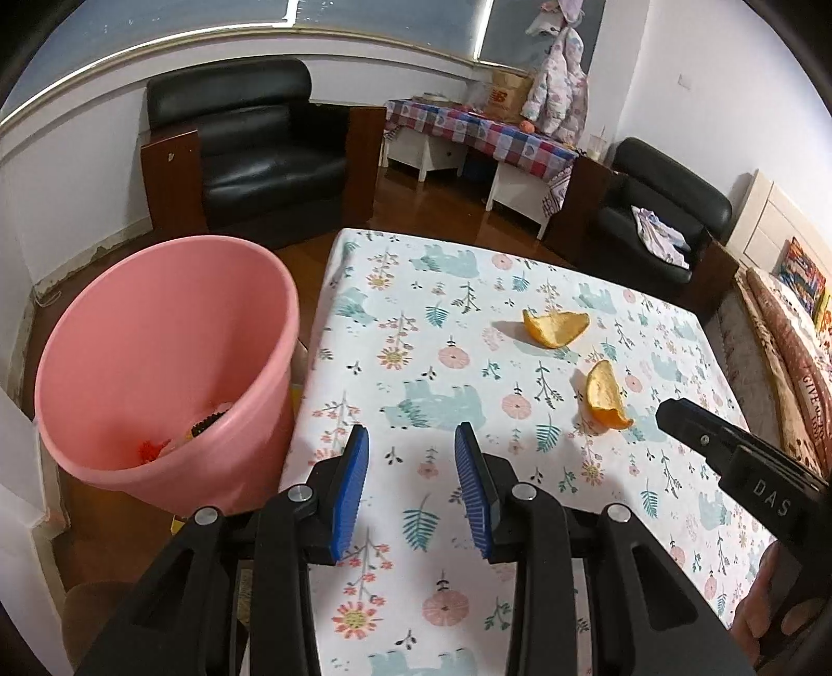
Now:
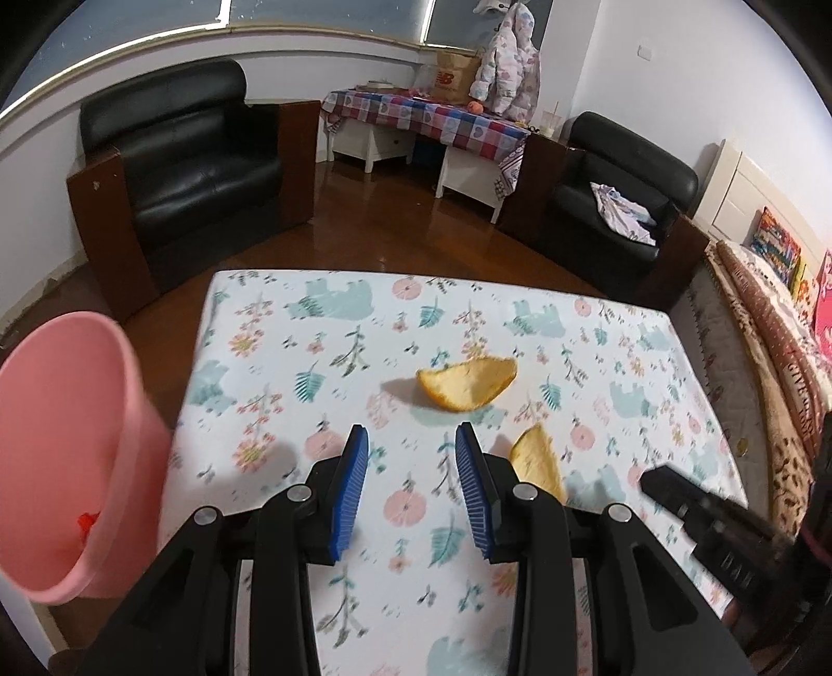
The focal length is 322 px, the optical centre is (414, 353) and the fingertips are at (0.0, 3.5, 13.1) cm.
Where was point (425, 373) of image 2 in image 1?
[527, 313]
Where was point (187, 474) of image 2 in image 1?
[338, 365]
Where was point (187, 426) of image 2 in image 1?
[336, 330]
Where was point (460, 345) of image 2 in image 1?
[543, 306]
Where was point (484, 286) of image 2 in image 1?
[558, 269]
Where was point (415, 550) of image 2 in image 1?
[525, 439]
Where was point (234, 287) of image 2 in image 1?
[363, 240]
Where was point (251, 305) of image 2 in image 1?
[379, 256]
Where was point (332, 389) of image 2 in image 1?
[455, 320]
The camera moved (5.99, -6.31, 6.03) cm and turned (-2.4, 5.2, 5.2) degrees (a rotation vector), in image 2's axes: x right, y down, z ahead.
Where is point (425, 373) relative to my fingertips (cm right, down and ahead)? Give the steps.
Same point in image 1: (527, 313)
Lens distortion: small
Without the rotation = (527, 313) rotated by (2.4, -5.2, -5.2) degrees = (491, 292)
Parallax in y = 292 - 373 = -81 px
Pixels from centre = 292 - 353 = -61 px
Depth = (focal length * move down - pixels from centre * move ahead) / parallax = (322 * (-6.31) - (-61) * 6.03) / (-81) = (-2031.82 - (-367.83)) / (-81) = -1663.99 / (-81) = 20.5 cm
Right of the camera = (x - centre x) * depth / focal length = (425 - 414) * 20.5 / 322 = 0.7 cm
Down from the camera = (y - centre y) * depth / focal length = (373 - 353) * 20.5 / 322 = 1.3 cm
From the fingertips = (right, down, depth) - fingertips = (0.7, 1.3, 20.5) - (0.0, 3.5, 13.1) = (0.7, -2.2, 7.4) cm
If I closed now, would that point be between the fingertips? no
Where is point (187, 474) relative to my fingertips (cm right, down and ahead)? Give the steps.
Same point in image 1: (338, 365)
Lens distortion: too large to triangulate
Estimated depth ≈ 13.8 cm
Right of the camera ≈ -12.7 cm
Down from the camera ≈ 6.8 cm
From the fingertips = (right, down, depth) - fingertips = (-12.7, 6.8, 13.8) - (0.0, 3.5, 13.1) = (-12.7, 3.3, 0.7) cm
If I closed now, would that point be between the fingertips? no
